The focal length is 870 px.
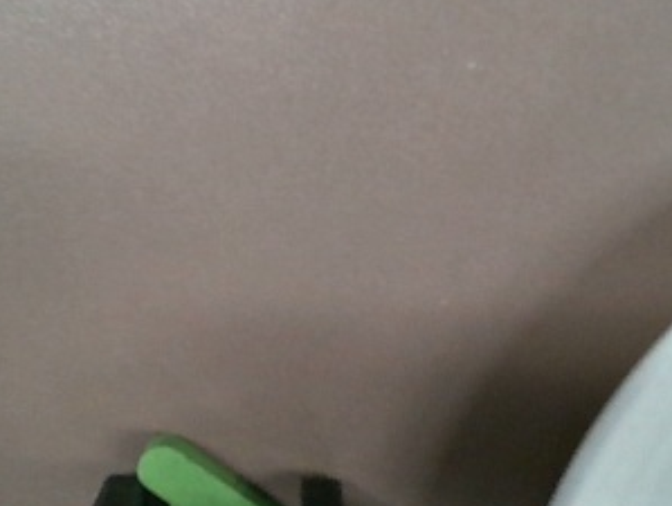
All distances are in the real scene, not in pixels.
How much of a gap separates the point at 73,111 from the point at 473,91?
7.1cm

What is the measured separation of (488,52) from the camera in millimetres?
150

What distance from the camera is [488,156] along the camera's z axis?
0.151m

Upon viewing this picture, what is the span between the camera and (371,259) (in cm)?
15.4

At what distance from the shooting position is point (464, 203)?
6.00 inches

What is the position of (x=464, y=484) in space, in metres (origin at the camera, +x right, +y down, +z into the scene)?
(0.022, 0.041, 0.157)

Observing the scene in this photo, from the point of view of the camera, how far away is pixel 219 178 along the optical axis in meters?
0.154

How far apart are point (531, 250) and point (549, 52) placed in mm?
34

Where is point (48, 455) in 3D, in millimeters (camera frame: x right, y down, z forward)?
(-54, 38, 161)

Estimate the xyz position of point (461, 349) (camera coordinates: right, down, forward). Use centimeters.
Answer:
(2.2, 1.7, 15.5)

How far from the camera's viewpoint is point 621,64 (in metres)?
0.149

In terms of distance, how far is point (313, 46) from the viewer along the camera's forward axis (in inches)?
5.96

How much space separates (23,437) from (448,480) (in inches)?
3.09

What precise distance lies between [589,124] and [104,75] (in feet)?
0.281

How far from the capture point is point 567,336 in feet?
0.504

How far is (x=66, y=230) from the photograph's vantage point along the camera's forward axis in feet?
0.513

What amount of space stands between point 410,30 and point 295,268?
0.046 m

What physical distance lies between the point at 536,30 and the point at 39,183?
0.092 metres
